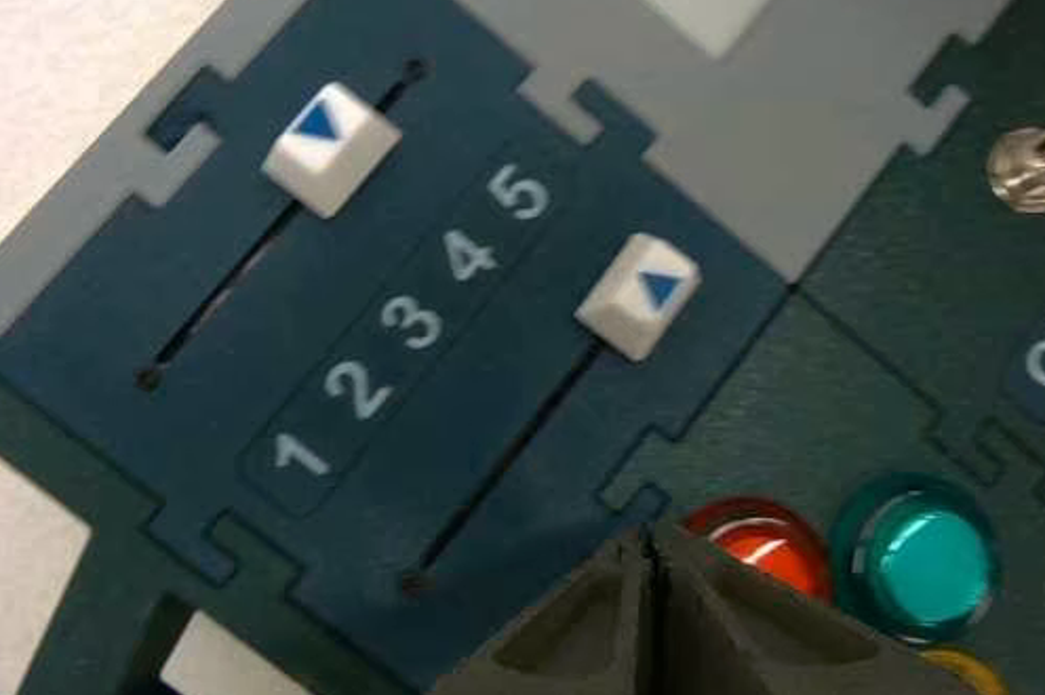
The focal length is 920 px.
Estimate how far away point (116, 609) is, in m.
0.15
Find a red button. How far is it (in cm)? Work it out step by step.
Pixel: (763, 535)
Edge pixels: (711, 505), (827, 570)
Size in the image = √((827 - 711)² + (570 - 505)²) = 133 px
Real size ≈ 2.4 cm
Depth = focal length · real size / size in the image = 920 · 2.4 / 133 = 16.6 cm
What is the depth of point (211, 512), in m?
0.15
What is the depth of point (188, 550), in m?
0.15
